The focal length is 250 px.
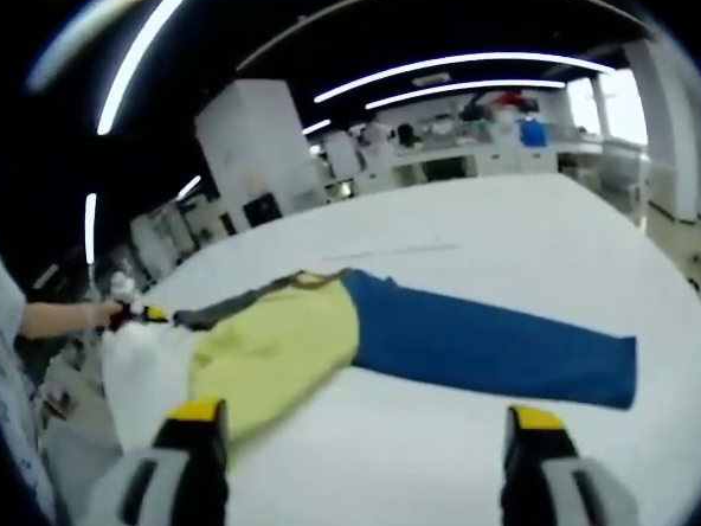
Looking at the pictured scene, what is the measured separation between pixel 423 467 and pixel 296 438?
0.397ft

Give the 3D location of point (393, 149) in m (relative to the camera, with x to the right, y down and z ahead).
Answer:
(0.443, -1.213, 2.426)

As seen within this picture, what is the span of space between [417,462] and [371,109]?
21.067ft

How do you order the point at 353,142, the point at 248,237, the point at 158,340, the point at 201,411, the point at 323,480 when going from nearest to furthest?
1. the point at 201,411
2. the point at 323,480
3. the point at 158,340
4. the point at 248,237
5. the point at 353,142

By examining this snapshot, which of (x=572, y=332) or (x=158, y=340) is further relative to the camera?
(x=158, y=340)

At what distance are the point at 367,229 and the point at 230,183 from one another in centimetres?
291.2

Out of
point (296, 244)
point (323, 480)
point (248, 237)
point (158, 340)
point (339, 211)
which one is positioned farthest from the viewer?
point (248, 237)

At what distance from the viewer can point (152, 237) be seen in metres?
4.55

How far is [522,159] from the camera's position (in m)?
1.66

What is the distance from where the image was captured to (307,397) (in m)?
0.23

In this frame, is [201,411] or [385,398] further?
[385,398]

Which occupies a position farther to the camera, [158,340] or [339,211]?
[339,211]

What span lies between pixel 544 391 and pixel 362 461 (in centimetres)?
16.5

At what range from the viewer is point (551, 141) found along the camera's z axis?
5.732ft

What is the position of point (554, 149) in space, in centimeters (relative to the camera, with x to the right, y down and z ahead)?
(174.9, -106.4, 145.8)

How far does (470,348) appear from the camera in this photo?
0.22 meters

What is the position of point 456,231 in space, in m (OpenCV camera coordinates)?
(0.215, -0.068, 0.474)

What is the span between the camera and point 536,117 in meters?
3.19

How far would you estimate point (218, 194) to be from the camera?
9.966 feet

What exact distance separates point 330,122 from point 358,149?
3.63 metres

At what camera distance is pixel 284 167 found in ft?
9.43

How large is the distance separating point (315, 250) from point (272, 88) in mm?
3283

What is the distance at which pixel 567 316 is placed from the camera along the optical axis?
194 mm
